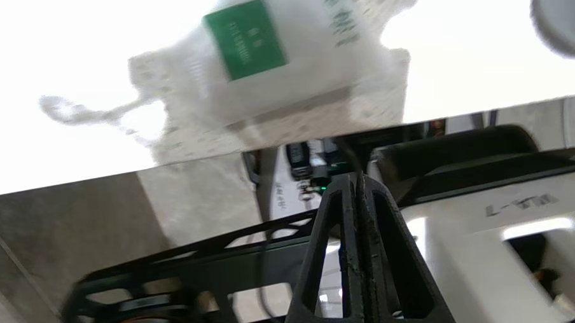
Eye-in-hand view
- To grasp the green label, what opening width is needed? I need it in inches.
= 1.0
